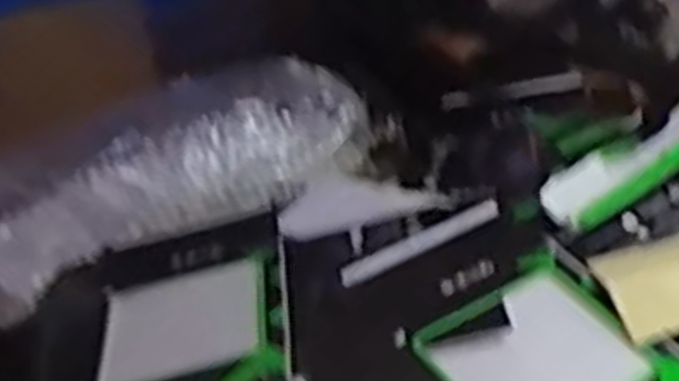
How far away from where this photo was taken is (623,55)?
46.55 inches

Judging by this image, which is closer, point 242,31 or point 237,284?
point 237,284

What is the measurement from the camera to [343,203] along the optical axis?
36.58 inches

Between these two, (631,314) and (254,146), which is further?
(254,146)

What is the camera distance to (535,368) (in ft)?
2.341

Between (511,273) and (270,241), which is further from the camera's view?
(270,241)

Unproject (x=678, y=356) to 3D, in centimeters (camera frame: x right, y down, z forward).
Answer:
(22.7, 11.1, 70.9)

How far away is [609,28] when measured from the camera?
1.192 metres

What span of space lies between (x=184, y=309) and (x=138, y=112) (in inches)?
10.59

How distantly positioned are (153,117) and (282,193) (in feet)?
0.456

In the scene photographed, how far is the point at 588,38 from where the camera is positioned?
119.5 centimetres

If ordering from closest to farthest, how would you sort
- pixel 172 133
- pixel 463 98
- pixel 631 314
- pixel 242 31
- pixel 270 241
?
1. pixel 631 314
2. pixel 270 241
3. pixel 172 133
4. pixel 463 98
5. pixel 242 31

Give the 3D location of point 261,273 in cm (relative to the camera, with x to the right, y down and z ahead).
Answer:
(-6.2, 6.6, 87.0)

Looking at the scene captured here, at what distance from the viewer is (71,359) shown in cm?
87.7

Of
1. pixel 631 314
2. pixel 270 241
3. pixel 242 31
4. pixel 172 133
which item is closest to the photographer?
pixel 631 314

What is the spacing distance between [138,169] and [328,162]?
180 millimetres

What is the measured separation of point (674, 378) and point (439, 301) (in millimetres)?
177

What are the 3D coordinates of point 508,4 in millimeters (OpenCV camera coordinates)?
(190, -209, 1215)

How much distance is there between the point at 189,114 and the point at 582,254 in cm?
40.4

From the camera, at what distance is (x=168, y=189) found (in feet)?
3.210

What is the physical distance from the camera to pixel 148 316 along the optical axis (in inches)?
33.67

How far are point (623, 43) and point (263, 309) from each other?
1.886 feet

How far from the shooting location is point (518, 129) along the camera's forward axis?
1027 mm
